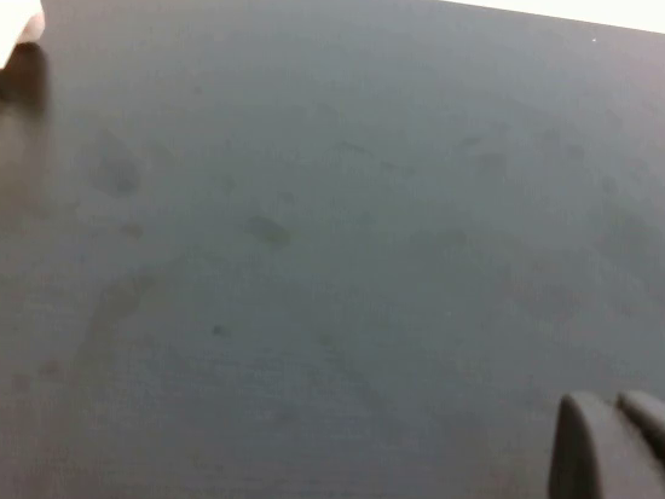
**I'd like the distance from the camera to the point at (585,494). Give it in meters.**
0.099

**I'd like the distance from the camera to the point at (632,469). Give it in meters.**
0.092

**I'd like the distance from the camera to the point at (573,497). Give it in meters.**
0.106

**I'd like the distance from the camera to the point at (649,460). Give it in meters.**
0.095

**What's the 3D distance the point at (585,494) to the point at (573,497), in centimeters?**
0.7

